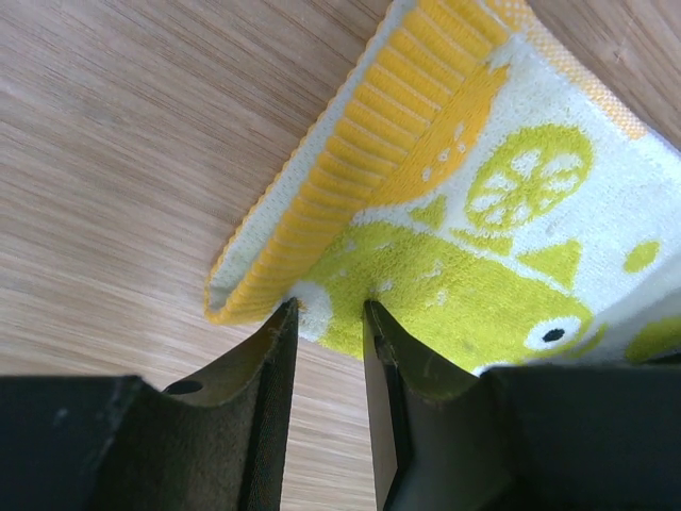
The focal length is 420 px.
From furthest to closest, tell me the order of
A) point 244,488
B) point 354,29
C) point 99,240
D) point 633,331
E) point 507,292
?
point 633,331 > point 507,292 > point 99,240 > point 354,29 > point 244,488

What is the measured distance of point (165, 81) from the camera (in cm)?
10.1

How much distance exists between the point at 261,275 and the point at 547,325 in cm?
12.0

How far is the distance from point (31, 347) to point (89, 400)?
15.0cm

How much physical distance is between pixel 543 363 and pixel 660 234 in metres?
0.07

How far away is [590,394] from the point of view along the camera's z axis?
33 millimetres

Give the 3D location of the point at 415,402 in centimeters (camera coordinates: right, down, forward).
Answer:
(1.0, 1.9, 5.6)

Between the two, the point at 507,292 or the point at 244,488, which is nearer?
the point at 244,488

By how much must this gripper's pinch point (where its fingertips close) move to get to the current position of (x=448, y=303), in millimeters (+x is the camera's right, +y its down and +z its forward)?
(43, -1, 6)

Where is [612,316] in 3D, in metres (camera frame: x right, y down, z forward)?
(0.115, 0.025, 0.176)

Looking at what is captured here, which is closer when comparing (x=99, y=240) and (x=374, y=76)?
(x=374, y=76)

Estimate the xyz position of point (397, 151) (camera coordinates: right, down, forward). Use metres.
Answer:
(0.015, -0.029, 0.115)

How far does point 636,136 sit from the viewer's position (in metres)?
0.12

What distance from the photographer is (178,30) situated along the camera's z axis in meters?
0.10

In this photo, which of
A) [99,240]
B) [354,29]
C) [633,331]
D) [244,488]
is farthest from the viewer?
[633,331]

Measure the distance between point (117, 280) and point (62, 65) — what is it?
0.07 m

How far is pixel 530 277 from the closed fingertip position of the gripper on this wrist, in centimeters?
7.4

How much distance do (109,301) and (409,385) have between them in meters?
0.11

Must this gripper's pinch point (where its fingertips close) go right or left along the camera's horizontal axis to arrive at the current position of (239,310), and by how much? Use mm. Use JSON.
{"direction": "left", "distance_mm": 32}

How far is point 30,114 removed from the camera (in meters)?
0.10

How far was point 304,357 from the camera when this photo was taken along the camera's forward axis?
171mm

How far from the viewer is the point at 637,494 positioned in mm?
29

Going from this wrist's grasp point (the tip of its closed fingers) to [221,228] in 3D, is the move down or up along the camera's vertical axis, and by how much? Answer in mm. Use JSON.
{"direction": "up", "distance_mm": 27}

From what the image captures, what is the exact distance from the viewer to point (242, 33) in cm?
9.7

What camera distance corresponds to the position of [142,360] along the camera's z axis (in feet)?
0.53

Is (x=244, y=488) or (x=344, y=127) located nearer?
(x=244, y=488)

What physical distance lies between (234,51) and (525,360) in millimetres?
169
